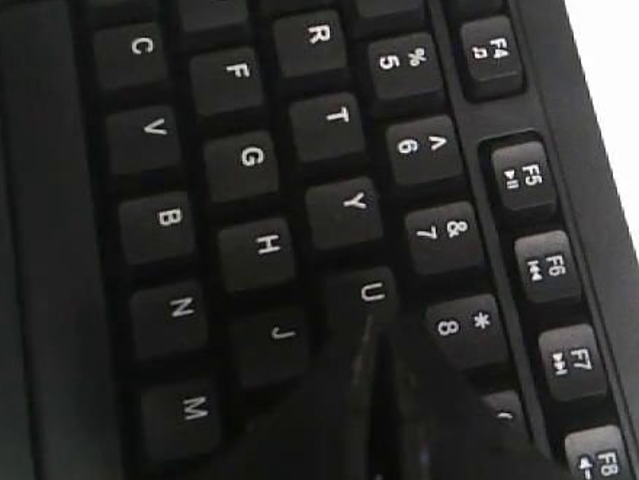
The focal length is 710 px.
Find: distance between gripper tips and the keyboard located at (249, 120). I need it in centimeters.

6.6 cm.

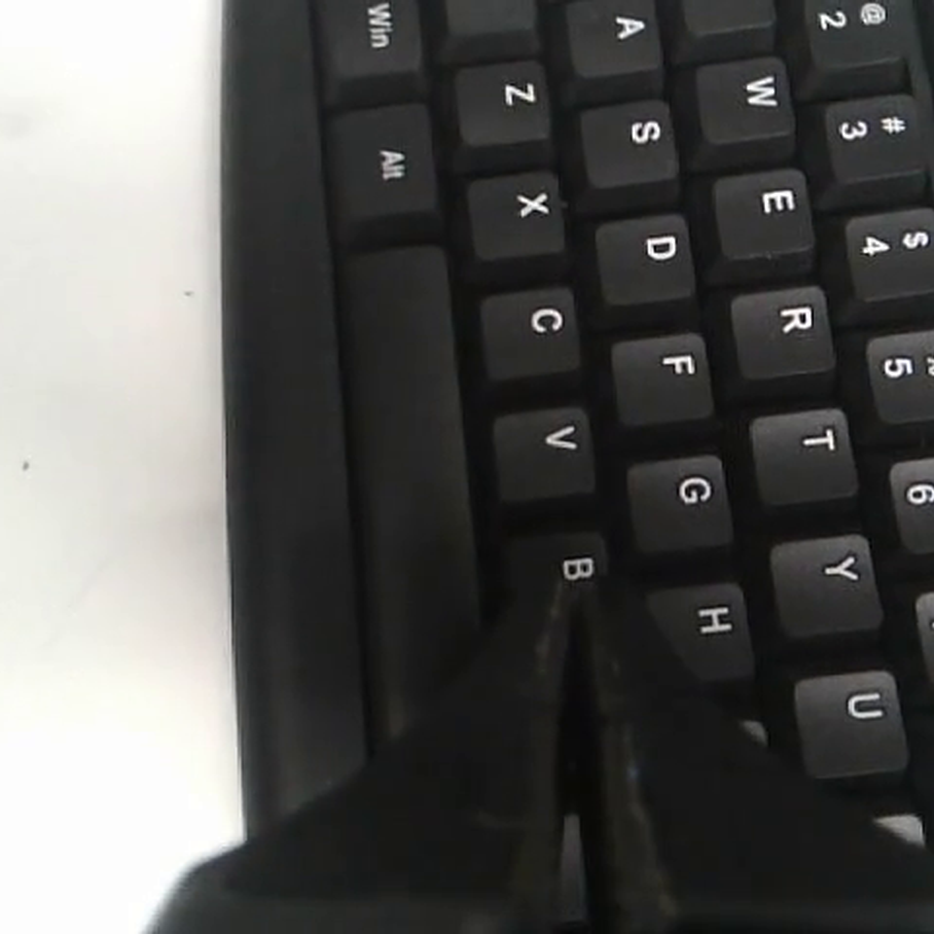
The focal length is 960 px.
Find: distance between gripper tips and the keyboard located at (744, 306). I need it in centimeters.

6.4 cm.

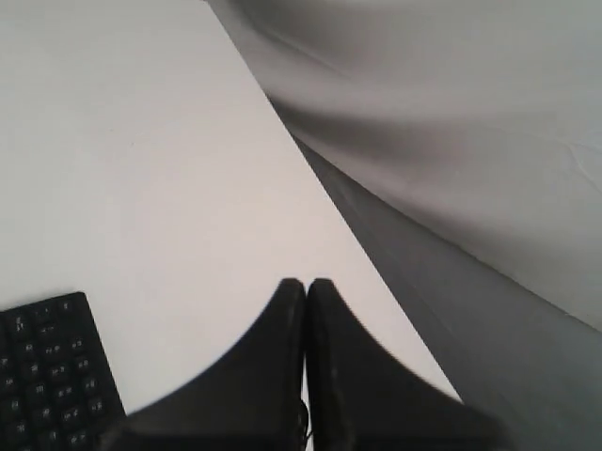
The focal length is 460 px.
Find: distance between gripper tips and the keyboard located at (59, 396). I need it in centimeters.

35.2 cm.

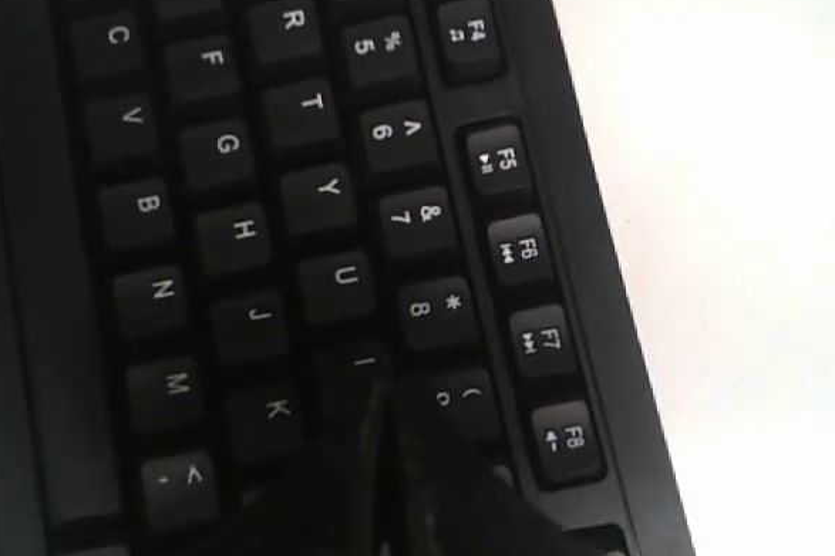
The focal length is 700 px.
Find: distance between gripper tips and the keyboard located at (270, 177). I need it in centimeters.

6.5 cm.

